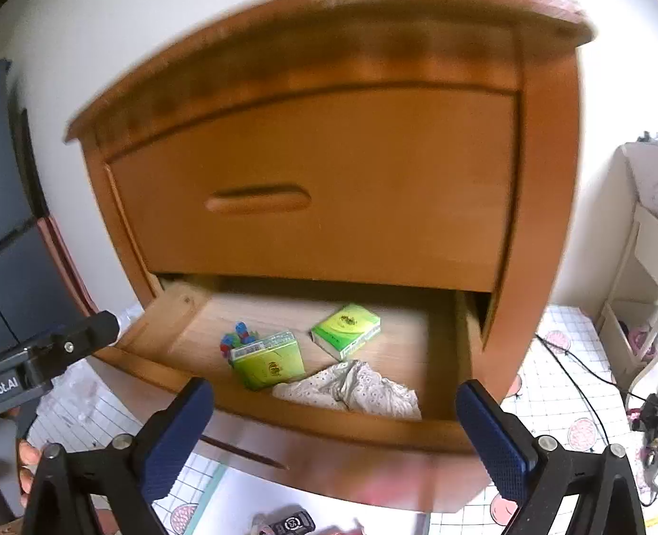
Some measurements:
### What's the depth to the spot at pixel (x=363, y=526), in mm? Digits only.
258

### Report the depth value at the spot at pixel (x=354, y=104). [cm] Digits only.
16.5

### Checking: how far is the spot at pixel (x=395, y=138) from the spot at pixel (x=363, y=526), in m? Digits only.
0.416

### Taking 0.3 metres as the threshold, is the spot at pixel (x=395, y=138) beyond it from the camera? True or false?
False.

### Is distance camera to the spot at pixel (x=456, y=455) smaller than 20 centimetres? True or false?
True.

